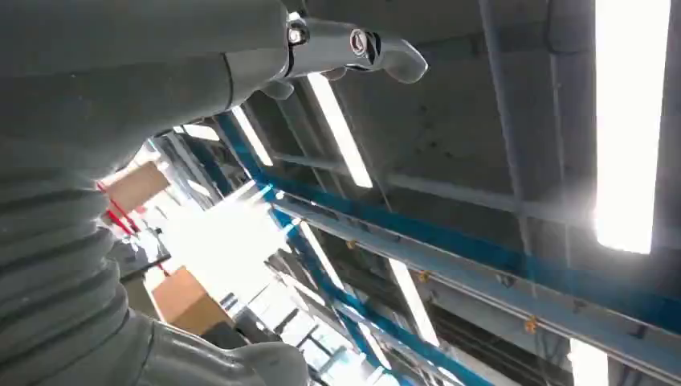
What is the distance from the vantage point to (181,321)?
901 mm

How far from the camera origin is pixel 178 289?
102.3 cm
